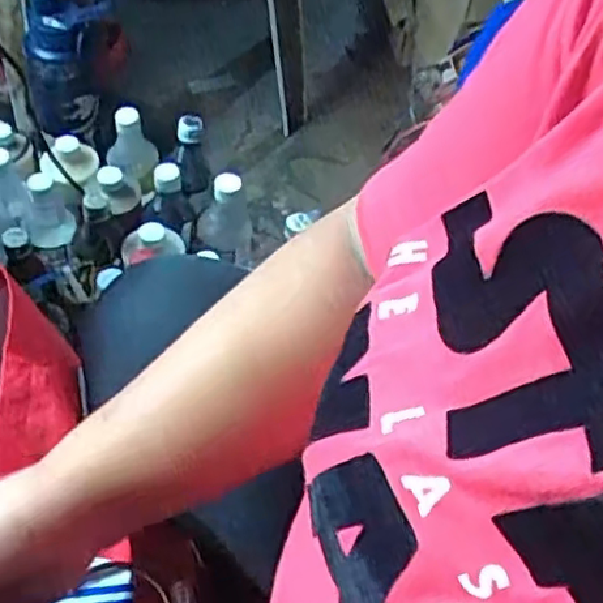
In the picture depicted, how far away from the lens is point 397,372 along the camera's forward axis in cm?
23.6

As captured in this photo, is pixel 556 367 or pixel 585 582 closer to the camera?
pixel 585 582

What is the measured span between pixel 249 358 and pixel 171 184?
60.9 centimetres

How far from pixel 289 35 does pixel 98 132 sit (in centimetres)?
34.7

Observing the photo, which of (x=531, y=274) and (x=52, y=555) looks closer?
(x=531, y=274)

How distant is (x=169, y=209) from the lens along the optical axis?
96.2 cm

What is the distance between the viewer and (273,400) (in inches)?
15.39

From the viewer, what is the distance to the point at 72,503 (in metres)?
0.370

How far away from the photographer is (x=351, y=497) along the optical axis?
23.1cm

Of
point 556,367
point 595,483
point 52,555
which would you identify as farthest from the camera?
point 52,555

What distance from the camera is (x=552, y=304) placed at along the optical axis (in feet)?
0.697

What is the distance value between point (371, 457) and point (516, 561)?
48 millimetres

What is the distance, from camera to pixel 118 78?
1.132m

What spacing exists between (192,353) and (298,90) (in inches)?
39.14

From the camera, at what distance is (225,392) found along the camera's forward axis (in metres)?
0.383

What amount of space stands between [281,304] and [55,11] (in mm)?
753

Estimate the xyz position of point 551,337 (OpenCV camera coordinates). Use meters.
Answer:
(0.063, 0.009, 0.208)

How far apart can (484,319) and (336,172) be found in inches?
42.09

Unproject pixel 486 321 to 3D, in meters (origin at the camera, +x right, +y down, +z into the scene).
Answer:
(0.051, 0.006, 0.226)

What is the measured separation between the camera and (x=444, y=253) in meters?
0.259

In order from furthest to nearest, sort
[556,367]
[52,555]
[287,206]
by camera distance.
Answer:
[287,206], [52,555], [556,367]

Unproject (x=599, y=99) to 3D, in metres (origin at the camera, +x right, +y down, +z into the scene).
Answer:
(0.079, -0.054, 0.221)

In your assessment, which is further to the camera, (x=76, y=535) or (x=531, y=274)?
(x=76, y=535)
